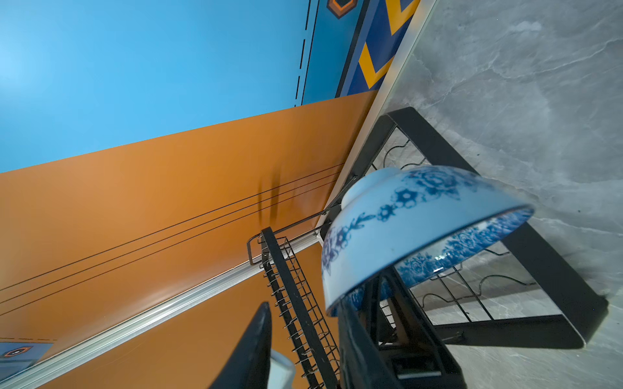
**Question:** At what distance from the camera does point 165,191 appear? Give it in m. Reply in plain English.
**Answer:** The estimated depth of point 165,191 from the camera is 0.342 metres.

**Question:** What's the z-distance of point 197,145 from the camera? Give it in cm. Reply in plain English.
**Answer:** From where the picture was taken, point 197,145 is about 30.5 centimetres away.

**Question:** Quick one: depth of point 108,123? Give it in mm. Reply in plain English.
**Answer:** From where the picture was taken, point 108,123 is about 230 millimetres away.

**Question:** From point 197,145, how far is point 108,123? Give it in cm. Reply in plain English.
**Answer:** The Euclidean distance from point 197,145 to point 108,123 measures 9.5 centimetres.

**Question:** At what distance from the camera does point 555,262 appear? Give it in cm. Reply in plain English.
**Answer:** From the lens, point 555,262 is about 21.1 centimetres away.

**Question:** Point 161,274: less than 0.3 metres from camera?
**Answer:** No

